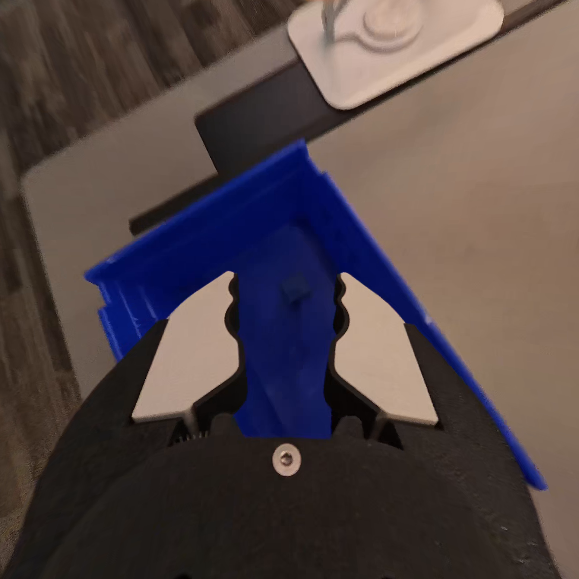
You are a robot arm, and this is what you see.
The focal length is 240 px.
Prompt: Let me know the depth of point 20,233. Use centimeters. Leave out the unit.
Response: 126.6

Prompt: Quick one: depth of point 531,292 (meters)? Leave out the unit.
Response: 0.245

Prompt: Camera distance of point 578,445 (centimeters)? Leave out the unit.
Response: 22.3

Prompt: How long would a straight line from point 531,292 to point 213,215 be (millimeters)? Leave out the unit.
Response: 320

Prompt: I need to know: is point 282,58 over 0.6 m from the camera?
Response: no

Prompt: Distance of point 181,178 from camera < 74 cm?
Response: yes

